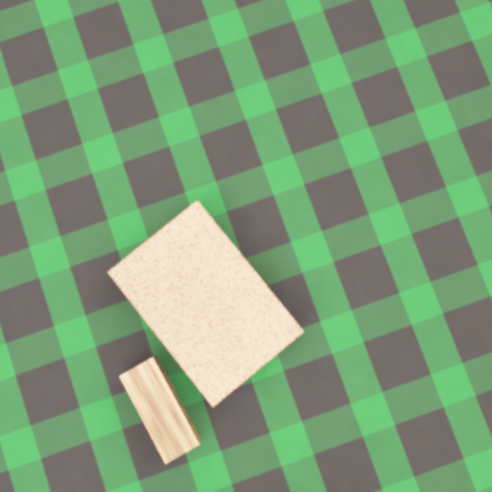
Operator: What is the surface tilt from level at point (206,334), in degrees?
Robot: 0 deg.
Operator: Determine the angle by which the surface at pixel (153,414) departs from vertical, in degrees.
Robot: 90 deg.
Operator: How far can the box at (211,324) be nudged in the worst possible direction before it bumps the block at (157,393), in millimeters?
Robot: 8 mm.
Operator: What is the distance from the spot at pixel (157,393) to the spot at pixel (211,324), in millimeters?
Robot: 41 mm.
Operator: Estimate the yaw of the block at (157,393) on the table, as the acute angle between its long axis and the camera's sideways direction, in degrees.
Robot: 60 deg.
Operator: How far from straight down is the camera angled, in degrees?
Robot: 5 deg.
